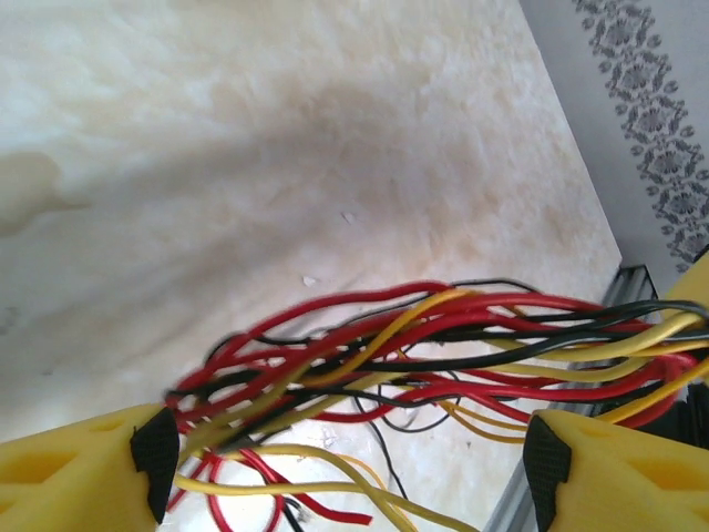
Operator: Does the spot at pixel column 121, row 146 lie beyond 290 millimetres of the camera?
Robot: no
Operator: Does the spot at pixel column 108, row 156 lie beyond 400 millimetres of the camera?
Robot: no
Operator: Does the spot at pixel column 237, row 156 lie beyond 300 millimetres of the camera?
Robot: no
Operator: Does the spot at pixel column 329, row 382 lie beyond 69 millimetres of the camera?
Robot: yes
